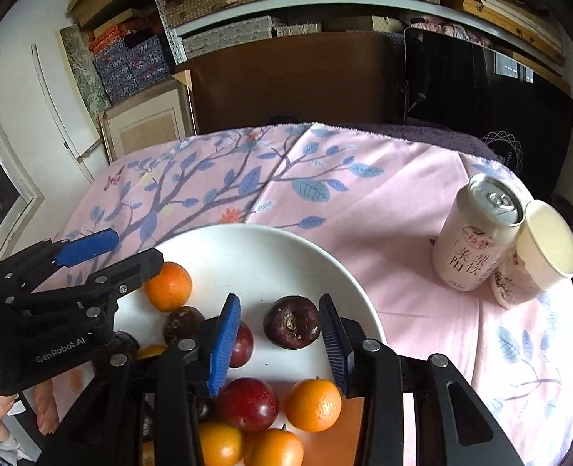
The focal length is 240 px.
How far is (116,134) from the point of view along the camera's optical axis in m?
0.965

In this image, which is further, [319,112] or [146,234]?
[319,112]

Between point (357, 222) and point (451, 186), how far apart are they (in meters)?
0.149

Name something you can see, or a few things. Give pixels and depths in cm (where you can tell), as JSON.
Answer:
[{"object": "red-purple fruit", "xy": [249, 403], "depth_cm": 11.0}, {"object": "paper cup", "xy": [536, 255]}, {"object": "dark purple fruit", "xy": [291, 322], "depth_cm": 15.7}, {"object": "pale drink can", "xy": [474, 232], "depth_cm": 13.1}]

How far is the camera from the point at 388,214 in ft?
0.780

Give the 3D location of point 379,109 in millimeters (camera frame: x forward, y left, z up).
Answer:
(791, -365, 485)

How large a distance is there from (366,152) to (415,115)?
639mm

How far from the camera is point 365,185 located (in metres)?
0.270

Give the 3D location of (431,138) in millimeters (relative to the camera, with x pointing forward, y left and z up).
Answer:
(324, -245, 160)

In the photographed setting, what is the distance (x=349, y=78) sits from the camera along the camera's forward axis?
2.401 ft

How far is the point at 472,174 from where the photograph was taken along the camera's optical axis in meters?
0.253

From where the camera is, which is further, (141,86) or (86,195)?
(141,86)

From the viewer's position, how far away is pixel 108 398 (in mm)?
46

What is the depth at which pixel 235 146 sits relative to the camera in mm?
367

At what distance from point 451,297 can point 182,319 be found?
230 mm

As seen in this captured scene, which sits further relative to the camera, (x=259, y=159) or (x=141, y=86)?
(x=141, y=86)

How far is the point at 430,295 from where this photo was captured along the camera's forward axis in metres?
0.175

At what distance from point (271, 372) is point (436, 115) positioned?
0.947 m
